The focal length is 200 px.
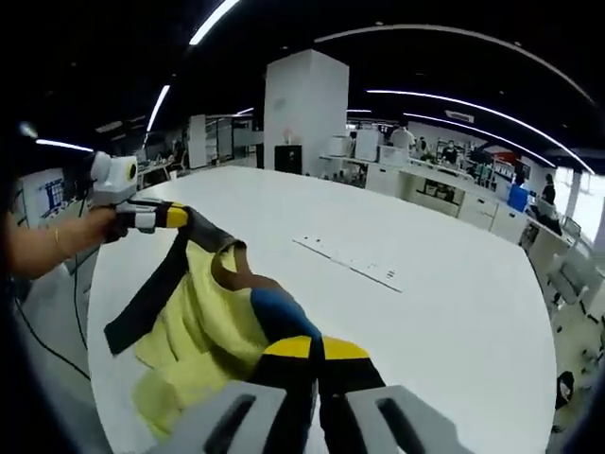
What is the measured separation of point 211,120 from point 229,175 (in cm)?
506.2

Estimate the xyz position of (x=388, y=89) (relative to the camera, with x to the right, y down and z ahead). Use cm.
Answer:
(173.8, -350.0, 330.9)

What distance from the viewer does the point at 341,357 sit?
83mm

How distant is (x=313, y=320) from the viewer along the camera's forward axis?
29.1 cm

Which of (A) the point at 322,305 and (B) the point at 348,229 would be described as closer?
(A) the point at 322,305

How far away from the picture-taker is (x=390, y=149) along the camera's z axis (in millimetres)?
1883

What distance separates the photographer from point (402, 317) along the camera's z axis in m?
0.291

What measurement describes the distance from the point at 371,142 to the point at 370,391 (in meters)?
2.365

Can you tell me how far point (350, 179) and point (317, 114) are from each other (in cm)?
107.9

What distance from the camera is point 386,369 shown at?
0.697 feet

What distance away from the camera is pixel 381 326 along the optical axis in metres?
0.277

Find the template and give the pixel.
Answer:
[349,264]

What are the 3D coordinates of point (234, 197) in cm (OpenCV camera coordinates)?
(-33.8, -20.0, 81.6)

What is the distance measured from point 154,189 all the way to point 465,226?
1.882 m

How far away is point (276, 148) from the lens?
254.2 cm

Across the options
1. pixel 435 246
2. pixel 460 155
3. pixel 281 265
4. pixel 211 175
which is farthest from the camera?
pixel 460 155

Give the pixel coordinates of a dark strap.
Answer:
(142,302)

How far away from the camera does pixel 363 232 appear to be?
550 mm

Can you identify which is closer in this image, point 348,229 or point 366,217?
point 348,229
